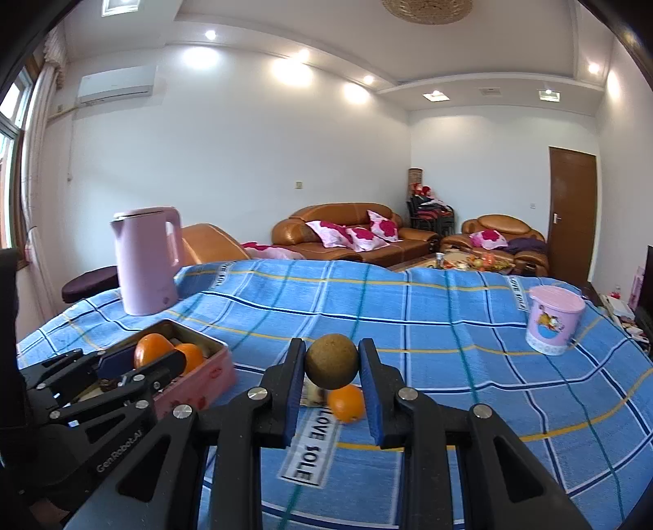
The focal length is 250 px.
Q: Give me the difference in range between pixel (316, 304) and pixel (353, 477), the first being farther.
[a] 11.3 in [b] 6.7 in [c] 4.0 in
A: a
Q: Pixel (345, 198) closer than 80 in to the lens?
[a] No [b] Yes
A: a
Q: Give me the range from the camera to pixel (272, 332).
[a] 92.9 in [b] 14.8 in [c] 50.4 in [d] 27.4 in
A: b
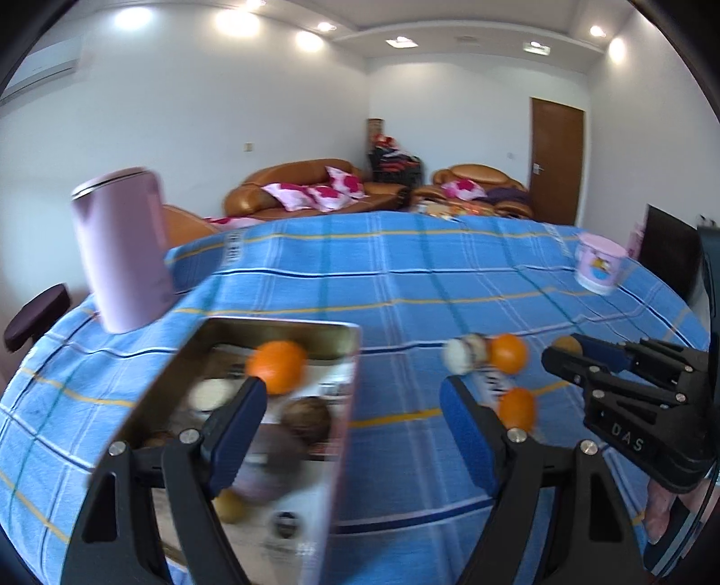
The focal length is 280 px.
Q: Give me the difference in range between pixel (397, 161) and pixel (327, 191), the first being farther.
[a] 23.0 in [b] 37.9 in [c] 103.3 in [d] 62.6 in
A: b
Q: Pixel (315, 461) closer than 4.5 in to the lens?
[a] Yes [b] No
A: b
Q: Give me the range from the camera to pixel (240, 212).
[a] 17.5 in [b] 50.1 in [c] 84.8 in [d] 29.6 in
A: c
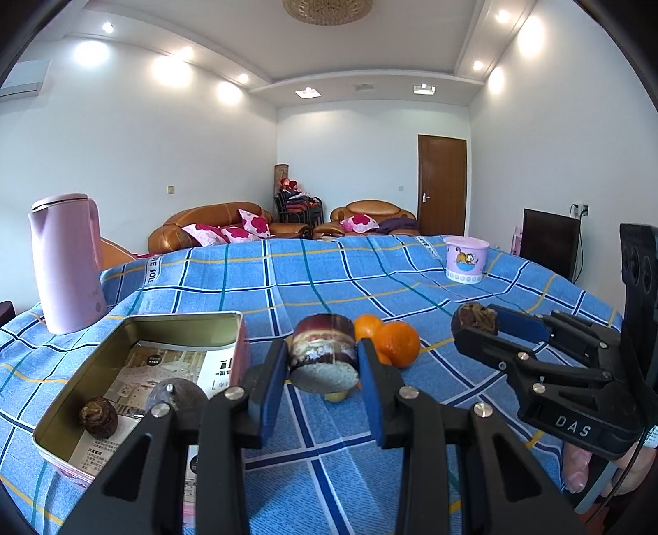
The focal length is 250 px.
Q: Give me the difference in range between pixel (443, 229) and pixel (153, 200), the first being farther.
[a] 74.1 in [b] 42.5 in
A: a
Q: Pixel (306, 262) closer than 11 in to the lens?
[a] Yes [b] No
A: b
Q: Give me the range from the camera to pixel (259, 361).
[a] 9.6 in [b] 22.1 in [c] 14.5 in [d] 6.3 in
A: a
